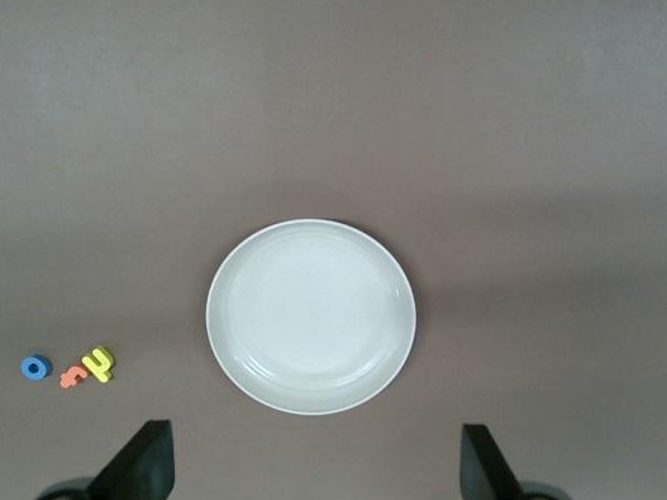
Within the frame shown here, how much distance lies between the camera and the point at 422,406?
50.8cm

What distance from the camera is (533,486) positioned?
52.0 centimetres

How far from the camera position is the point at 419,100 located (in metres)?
0.435

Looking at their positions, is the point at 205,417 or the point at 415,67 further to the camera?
the point at 205,417

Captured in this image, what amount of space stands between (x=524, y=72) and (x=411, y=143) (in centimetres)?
11.6

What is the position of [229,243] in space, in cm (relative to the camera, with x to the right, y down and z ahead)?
(-9.9, -0.6, 47.3)

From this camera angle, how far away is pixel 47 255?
1.585 ft

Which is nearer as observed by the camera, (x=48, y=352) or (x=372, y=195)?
(x=372, y=195)

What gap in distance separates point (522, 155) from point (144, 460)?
410 millimetres

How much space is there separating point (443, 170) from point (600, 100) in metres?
0.152

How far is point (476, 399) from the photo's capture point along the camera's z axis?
504 millimetres

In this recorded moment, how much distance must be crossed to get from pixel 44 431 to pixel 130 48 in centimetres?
40.5

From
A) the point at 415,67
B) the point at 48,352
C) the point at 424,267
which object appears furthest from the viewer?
the point at 48,352

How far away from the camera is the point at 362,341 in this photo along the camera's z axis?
48.8cm

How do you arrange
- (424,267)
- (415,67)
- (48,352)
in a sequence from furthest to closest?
(48,352), (424,267), (415,67)

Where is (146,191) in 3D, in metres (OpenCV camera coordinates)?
(-0.174, -0.054, 0.464)

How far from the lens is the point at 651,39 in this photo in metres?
0.416

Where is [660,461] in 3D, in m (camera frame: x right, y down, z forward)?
(0.356, 0.230, 0.511)

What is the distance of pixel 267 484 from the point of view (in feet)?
1.766

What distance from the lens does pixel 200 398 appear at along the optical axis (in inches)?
20.30

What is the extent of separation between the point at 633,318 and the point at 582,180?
0.153 m

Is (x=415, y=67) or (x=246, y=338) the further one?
(x=246, y=338)

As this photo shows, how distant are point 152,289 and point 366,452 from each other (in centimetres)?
28.2
